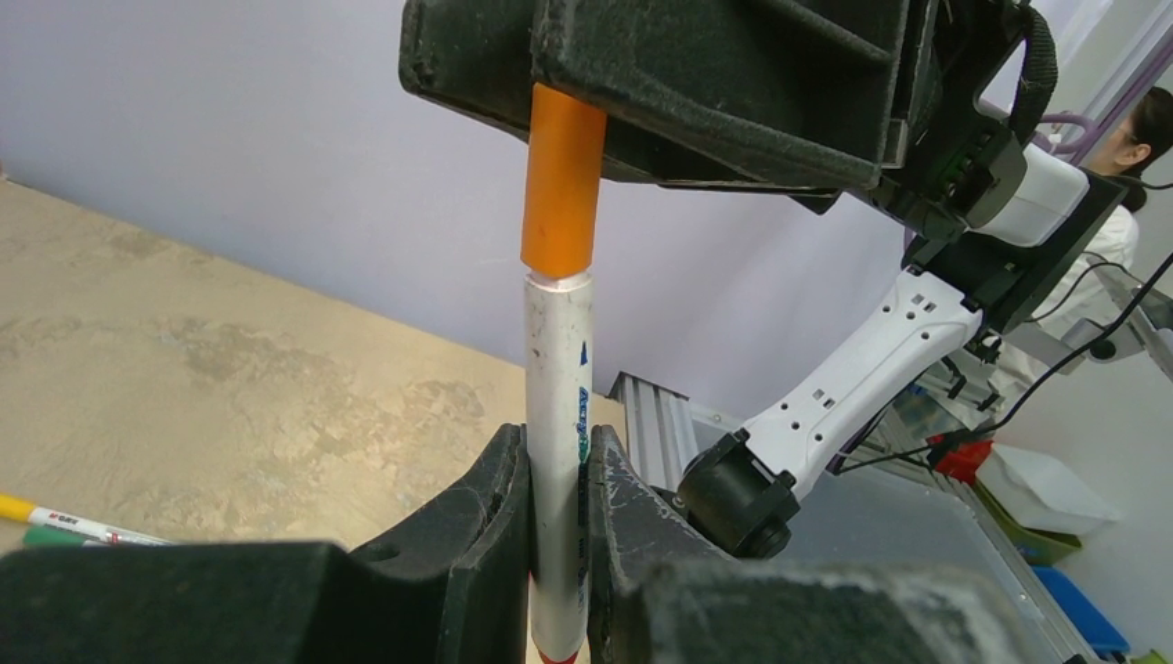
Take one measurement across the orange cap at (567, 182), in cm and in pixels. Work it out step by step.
Physical size ≈ 1.2 cm
Edges: (527, 179), (598, 185)
Size in pixels = √((598 - 527)² + (185 - 179)²) = 71 px
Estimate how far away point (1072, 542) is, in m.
2.334
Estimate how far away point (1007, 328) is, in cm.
43.6
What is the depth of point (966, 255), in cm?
44.0
